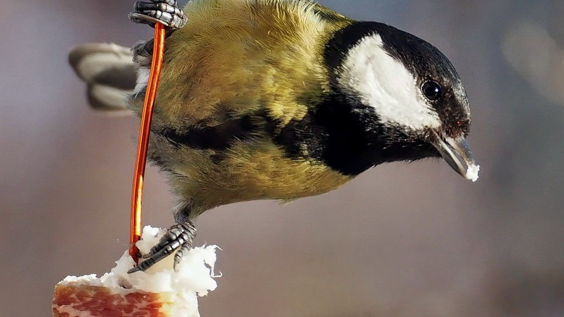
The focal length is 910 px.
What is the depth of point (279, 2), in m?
0.171
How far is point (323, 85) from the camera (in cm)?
16.0
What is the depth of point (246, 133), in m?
0.161
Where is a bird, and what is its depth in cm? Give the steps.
Location: (275, 97)
Edge pixels: (89, 94), (468, 104)
Apparent span = sqrt((468 - 89)^2 + (104 - 94)^2) = 379 px
True span ≈ 6.8 cm
Depth = focal length * true span / apparent span = 910 * 6.8 / 379 = 16.3 cm
